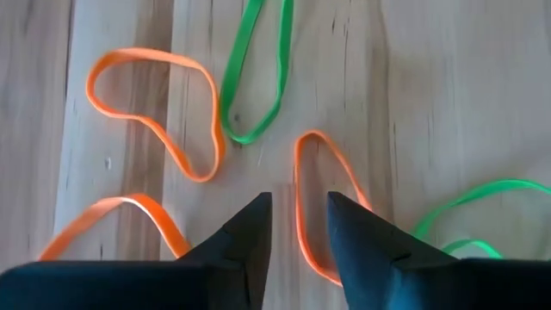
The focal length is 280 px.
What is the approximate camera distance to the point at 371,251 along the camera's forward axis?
6.8cm

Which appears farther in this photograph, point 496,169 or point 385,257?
point 496,169

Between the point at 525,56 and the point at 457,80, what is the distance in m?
0.036

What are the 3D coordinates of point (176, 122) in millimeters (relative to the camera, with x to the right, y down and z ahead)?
(-43, -15, 120)

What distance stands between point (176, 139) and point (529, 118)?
0.159 metres

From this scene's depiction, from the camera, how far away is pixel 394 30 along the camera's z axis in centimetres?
12.8

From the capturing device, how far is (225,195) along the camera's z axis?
117 mm

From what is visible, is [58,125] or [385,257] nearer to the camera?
[385,257]

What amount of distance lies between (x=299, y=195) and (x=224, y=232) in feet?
0.170

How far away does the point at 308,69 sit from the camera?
125 mm

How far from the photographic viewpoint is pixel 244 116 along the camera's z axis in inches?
4.77

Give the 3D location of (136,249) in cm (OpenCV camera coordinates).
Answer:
(-5.8, 3.8, 11.4)

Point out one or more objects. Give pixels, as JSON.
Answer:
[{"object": "orange band", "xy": [300, 172]}]

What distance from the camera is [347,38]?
0.127m

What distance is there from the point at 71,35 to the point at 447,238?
0.611 ft

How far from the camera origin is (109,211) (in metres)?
0.114

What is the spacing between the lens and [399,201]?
120 mm
